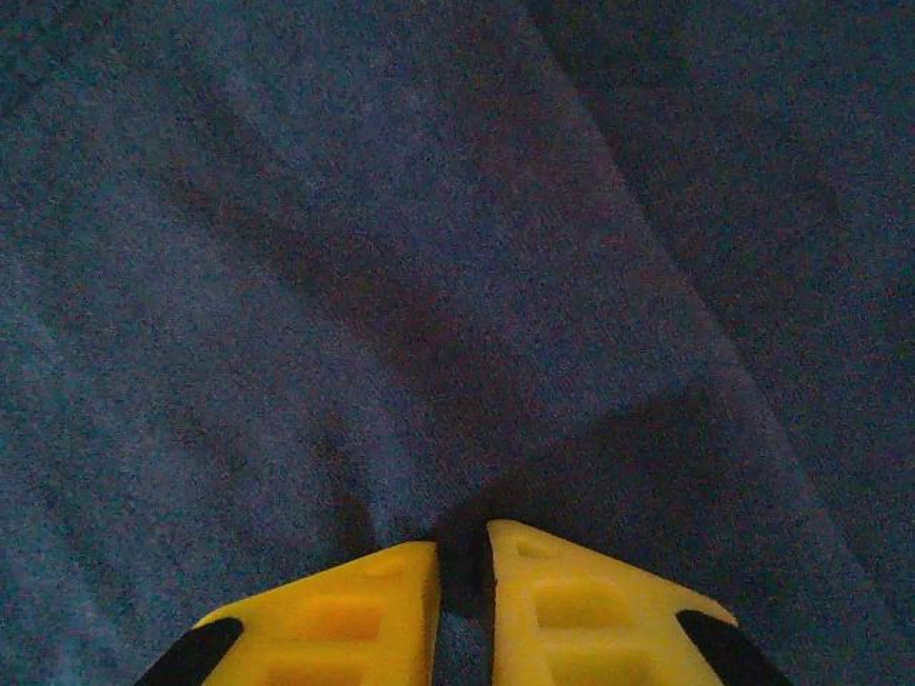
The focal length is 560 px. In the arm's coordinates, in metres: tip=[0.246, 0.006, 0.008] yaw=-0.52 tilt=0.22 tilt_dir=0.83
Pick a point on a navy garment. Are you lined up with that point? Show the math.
Navy garment: pixel (382, 275)
Where the gripper would land: (457, 549)
Offset right in the picture: about -0.010 m
Offset up in the picture: about 0.046 m
Picture right, in the arm's axes = (cos(yaw), sin(yaw)) = (cos(-0.52), sin(-0.52)) = (0.868, -0.497)
Picture up, in the arm's axes = (-sin(yaw), cos(yaw)) = (0.497, 0.868)
Move = offset right * picture right + offset up * picture up = -0.010 * (0.868, -0.497) + 0.046 * (0.497, 0.868) = (0.014, 0.045) m
New position = tip + move = (0.246, 0.006) + (0.014, 0.045) = (0.260, 0.051) m
Length of the move = sqrt(0.014^2 + 0.045^2) = 0.047 m
Lined up (within 0.02 m)? 0.047 >= 0.02, so no
